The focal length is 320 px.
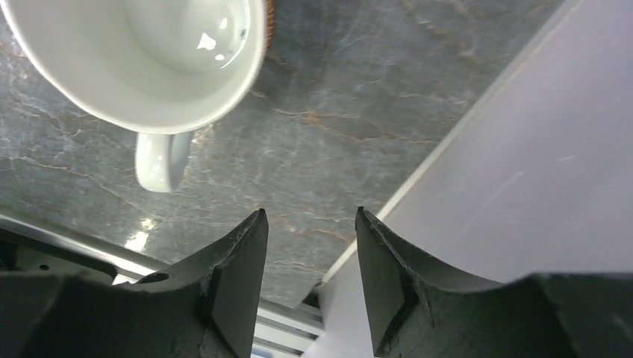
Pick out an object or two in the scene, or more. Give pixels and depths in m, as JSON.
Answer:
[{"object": "white cup", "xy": [149, 52], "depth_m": 0.192}]

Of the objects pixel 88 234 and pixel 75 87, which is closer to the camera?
pixel 75 87

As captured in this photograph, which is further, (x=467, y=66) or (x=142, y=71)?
(x=467, y=66)

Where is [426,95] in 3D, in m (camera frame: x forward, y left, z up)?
(0.245, -0.085, 0.065)

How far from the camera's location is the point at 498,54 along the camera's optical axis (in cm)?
23.9

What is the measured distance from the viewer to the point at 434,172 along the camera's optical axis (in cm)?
29.0

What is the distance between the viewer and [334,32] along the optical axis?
215mm

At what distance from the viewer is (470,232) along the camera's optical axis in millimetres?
255

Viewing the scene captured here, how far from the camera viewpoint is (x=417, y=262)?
0.085m

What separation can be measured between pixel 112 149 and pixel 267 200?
11.8 centimetres

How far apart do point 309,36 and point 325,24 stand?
0.013 meters

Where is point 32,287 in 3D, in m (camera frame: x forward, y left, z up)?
(0.033, 0.029, -0.011)

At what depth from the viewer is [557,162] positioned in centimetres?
22.1

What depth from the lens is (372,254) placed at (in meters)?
0.110

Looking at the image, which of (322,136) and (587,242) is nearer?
(587,242)

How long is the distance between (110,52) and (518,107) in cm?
28.6

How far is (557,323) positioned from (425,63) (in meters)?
0.232

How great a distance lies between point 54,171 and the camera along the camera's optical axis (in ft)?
0.748
